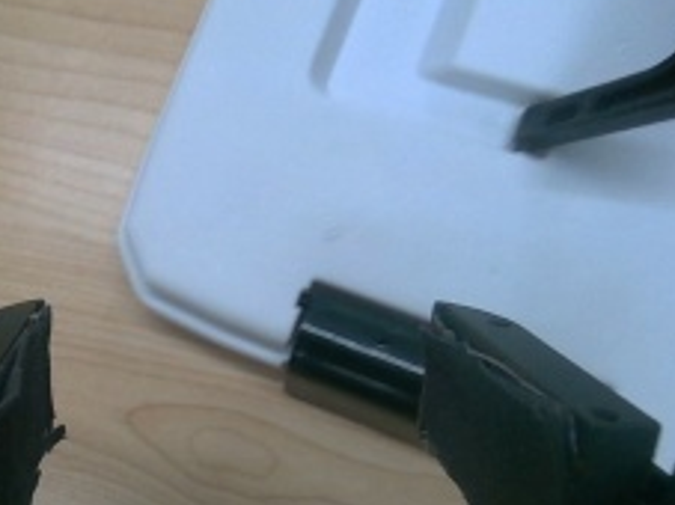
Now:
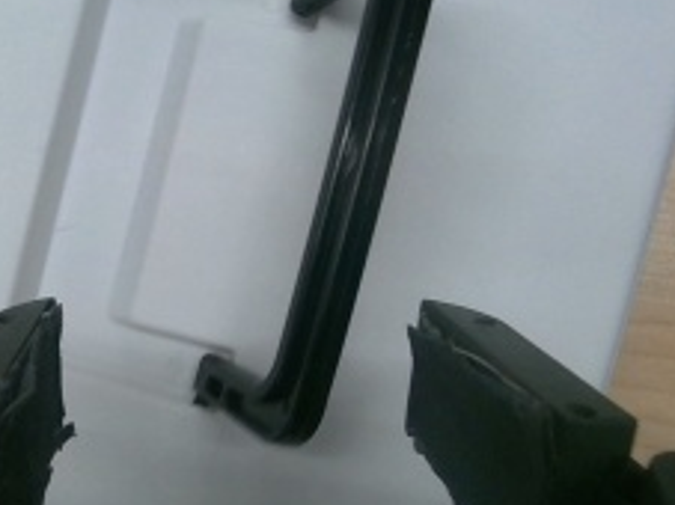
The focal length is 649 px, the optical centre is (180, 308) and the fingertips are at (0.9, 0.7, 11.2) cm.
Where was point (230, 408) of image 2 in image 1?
[588, 124]
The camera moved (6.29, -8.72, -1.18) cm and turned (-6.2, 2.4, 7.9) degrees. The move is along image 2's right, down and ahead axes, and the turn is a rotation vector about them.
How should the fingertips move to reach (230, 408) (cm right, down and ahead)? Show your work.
In image 1: (588, 124)
Lens distortion: small
Corrected for the turn = (588, 124) rotated by (6.2, -2.4, -7.9) degrees = (533, -3)
Shift in y = -3 - 408 = -411 px
Pixels from centre = -3 - 308 = -311 px
Depth = (focal length * move down - pixels from centre * move ahead) / shift = (649 * (-8.72) - (-311) * (-1.18)) / (-411) = (-5659.28 - 366.98) / (-411) = -6026.26 / (-411) = 14.7 cm
Right of the camera = (x - centre x) * depth / focal length = (230 - 180) * 14.7 / 649 = 1.1 cm
Down from the camera = (y - centre y) * depth / focal length = (408 - 308) * 14.7 / 649 = 2.3 cm
Offset = (right, down, depth) - fingertips = (1.1, 2.3, 14.7) - (0.9, 0.7, 11.2) = (0.2, 1.6, 3.5) cm
Would the fingertips close on that exact spot? no
